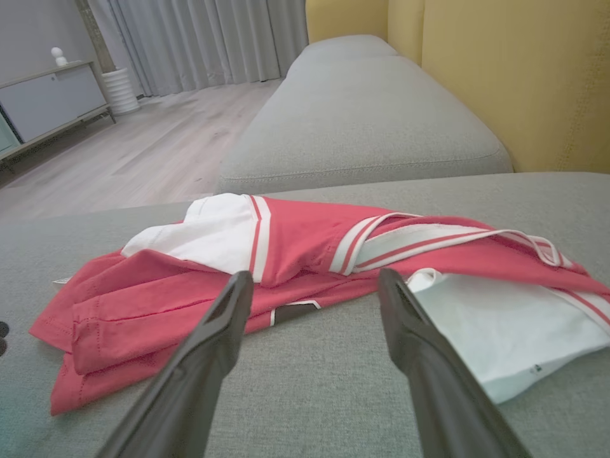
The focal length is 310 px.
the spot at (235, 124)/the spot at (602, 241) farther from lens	the spot at (235, 124)
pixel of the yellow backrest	(570, 83)
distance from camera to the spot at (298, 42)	11 ft
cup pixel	not in this picture
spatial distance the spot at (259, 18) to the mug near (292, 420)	not visible
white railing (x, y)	not in view
